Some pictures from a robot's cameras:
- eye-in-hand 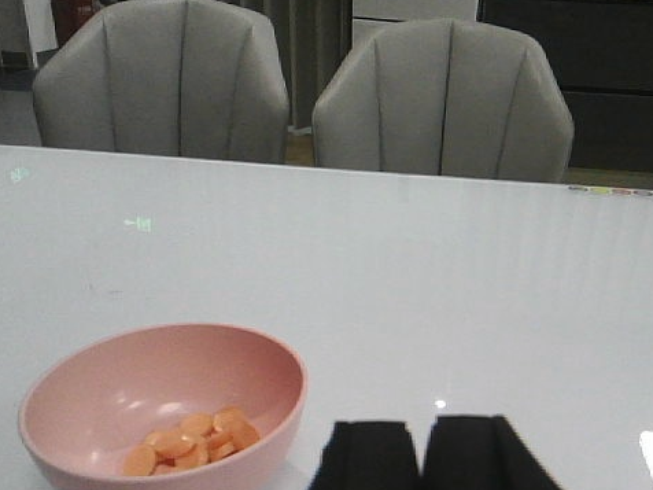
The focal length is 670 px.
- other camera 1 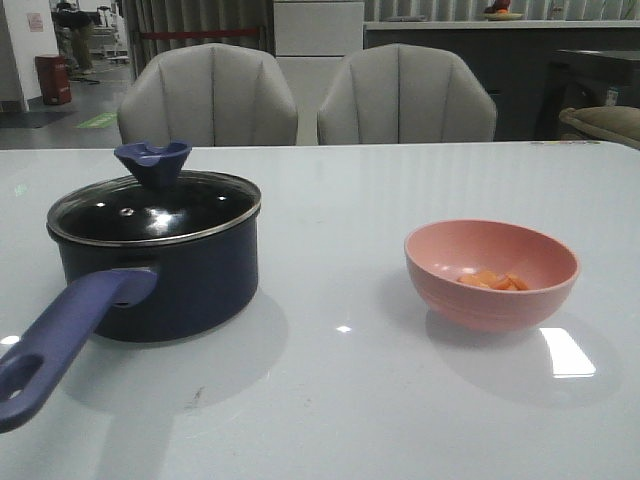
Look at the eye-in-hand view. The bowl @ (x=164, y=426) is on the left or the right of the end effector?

left

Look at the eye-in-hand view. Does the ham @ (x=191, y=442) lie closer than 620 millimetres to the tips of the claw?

yes

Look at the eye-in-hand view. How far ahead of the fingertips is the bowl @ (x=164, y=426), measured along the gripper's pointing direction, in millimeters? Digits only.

230

